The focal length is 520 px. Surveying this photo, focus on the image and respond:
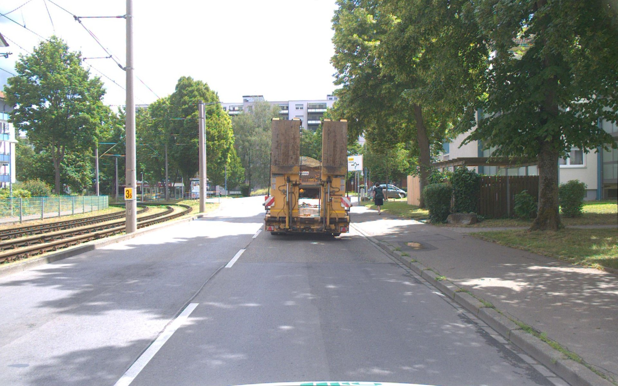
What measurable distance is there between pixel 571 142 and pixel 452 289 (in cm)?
789

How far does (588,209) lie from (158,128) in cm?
6115

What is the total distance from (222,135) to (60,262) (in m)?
53.0

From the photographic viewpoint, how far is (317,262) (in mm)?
11005

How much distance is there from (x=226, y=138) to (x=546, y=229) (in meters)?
53.3

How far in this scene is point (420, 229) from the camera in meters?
18.2

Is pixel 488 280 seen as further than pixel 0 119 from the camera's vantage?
No

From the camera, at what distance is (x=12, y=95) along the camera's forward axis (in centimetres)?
4653

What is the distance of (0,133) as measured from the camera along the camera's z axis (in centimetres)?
3814

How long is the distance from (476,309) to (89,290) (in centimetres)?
552

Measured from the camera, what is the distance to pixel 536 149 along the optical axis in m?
14.5

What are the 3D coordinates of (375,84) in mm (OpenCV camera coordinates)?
(3243, -5314, 27342)

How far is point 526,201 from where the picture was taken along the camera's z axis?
1881cm

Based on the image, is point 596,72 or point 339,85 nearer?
point 596,72

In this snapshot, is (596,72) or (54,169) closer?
(596,72)

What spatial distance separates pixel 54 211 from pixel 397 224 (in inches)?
767

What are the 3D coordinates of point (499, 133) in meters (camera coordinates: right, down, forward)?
(5.47, -1.59, 15.31)

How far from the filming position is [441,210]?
19915mm

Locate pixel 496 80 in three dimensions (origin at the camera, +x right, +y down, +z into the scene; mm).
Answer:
(5252, -3006, 14933)

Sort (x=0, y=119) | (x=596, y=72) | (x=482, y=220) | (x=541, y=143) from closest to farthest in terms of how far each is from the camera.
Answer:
(x=596, y=72)
(x=541, y=143)
(x=482, y=220)
(x=0, y=119)

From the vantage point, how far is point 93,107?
4735 centimetres

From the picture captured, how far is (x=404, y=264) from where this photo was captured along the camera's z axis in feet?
35.9

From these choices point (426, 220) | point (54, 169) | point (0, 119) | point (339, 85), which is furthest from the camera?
point (54, 169)
